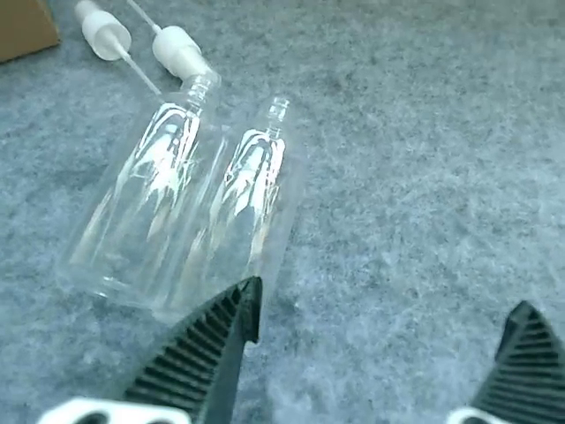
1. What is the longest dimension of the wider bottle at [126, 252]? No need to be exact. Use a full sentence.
Along its longest axis, the wider bottle at [126, 252] measures 12 centimeters.
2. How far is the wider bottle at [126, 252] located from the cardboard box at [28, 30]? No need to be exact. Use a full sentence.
In the real scene, the wider bottle at [126, 252] and the cardboard box at [28, 30] are separated by 16 centimeters, point to point.
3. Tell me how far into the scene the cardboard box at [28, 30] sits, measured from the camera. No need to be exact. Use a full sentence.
The range from the camera to the cardboard box at [28, 30] is 23 centimeters.
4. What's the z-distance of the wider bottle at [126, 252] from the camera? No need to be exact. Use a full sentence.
The wider bottle at [126, 252] lies at roughly 18 centimeters from the camera.
